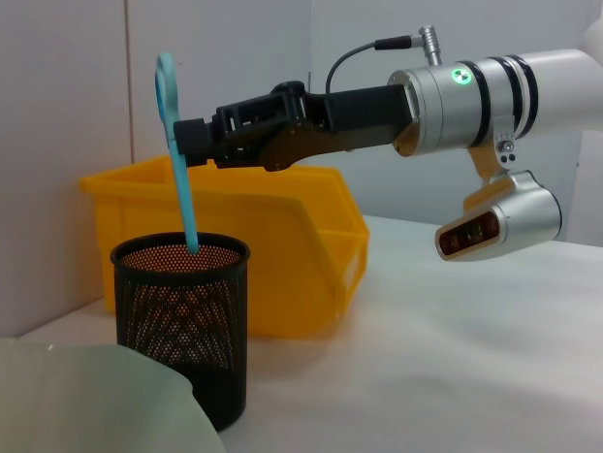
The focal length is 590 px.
**how far is pixel [242, 285] from pixel [387, 177] in real life
Roughly is fine.**
Approximately 23 inches

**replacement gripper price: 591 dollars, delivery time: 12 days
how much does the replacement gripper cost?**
the replacement gripper costs 591 dollars.

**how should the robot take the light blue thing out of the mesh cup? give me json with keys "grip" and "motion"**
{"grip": "gentle but firm, on the part sticking out of the top", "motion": "lift straight up so it doesn't tip the cup"}

**Is pixel [142, 89] further away from the camera than the spot near [180, 175]?**
Yes

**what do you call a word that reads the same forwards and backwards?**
a palindrome

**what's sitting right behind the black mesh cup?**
a yellow-orange plastic bin is right behind the mesh cup.

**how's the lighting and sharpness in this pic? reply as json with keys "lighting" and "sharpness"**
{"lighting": "bright, with a washed-out white tabletop", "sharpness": "a bit soft overall"}

**Measure the spot near [180, 175] to pixel [142, 89], straight line. Roughly is fine.**
Approximately 9 inches

